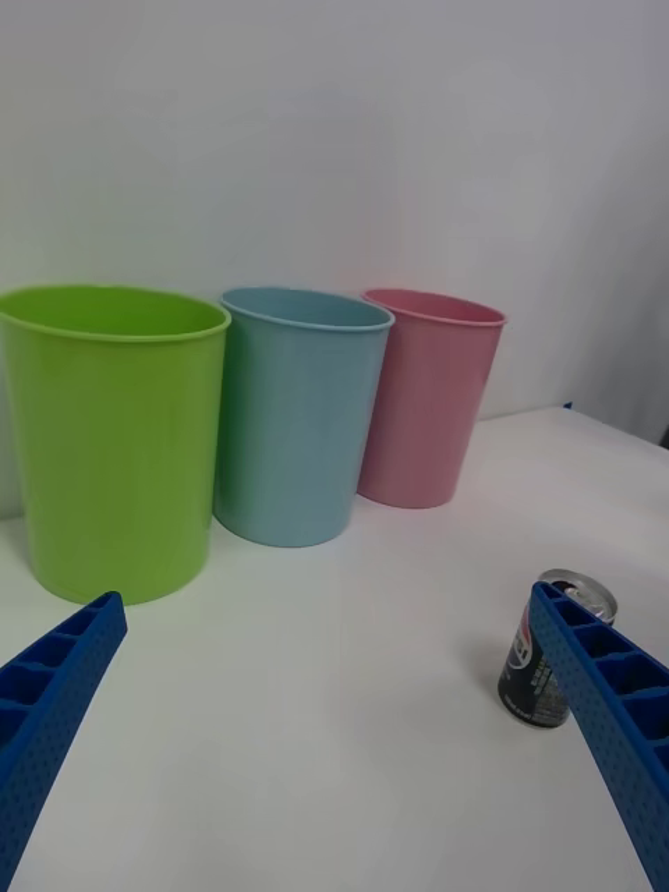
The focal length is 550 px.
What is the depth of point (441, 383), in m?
0.570
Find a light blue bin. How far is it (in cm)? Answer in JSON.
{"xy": [298, 392], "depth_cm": 46.4}
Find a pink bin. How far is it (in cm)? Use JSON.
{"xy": [435, 372], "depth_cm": 56.5}
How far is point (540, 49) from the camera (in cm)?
67.1
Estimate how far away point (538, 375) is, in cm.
98.0
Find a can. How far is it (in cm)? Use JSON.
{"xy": [526, 683], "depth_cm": 37.6}
